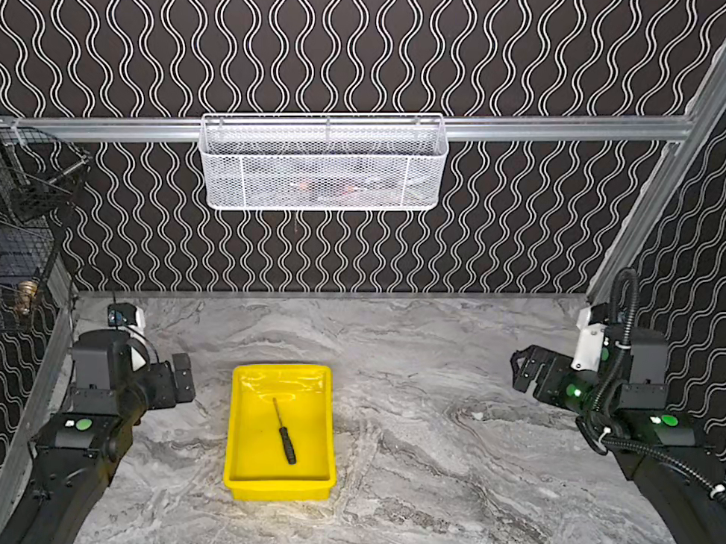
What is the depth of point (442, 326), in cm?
117.6
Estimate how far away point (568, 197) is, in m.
1.08
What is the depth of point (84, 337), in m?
0.63
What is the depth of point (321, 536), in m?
0.90
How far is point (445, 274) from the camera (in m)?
1.23
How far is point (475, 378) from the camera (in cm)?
109.0
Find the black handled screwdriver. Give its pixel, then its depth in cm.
(290, 457), 96.4 cm
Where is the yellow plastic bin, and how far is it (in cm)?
(257, 467), 95.9 cm
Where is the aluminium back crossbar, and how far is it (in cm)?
(47, 129), 93.8 cm
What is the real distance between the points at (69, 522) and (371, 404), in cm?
64.9
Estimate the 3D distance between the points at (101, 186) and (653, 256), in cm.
107.4
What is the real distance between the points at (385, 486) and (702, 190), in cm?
73.9
